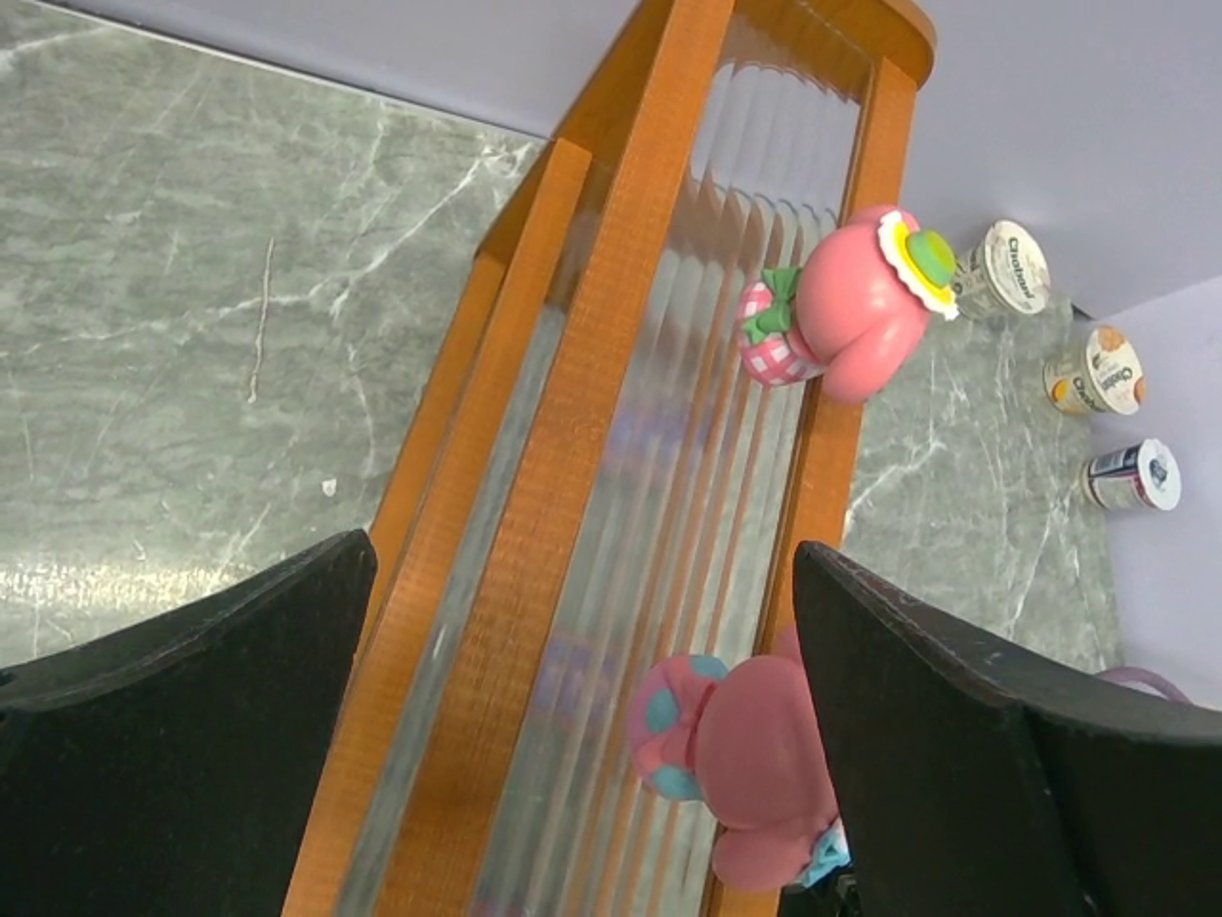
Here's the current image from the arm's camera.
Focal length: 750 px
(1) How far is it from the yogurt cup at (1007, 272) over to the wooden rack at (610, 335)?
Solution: 25.6 inches.
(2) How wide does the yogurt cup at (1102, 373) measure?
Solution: 3.8 inches.
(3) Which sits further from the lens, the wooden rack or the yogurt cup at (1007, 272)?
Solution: The yogurt cup.
